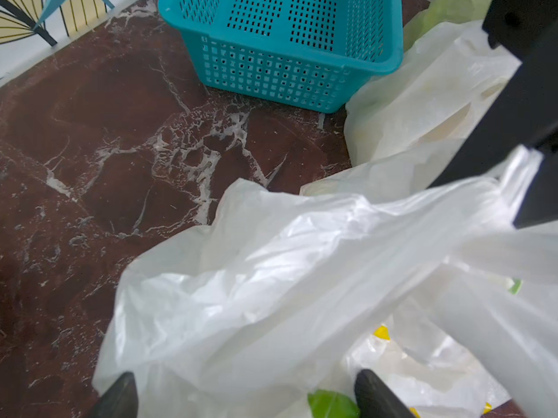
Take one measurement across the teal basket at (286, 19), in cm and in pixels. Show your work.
Physical size: about 24.2 cm
Edges: (179, 30), (401, 30)
Apparent size = 401 - 179 = 222 px
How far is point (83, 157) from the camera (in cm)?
35.3
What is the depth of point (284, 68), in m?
0.336
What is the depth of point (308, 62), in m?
0.303
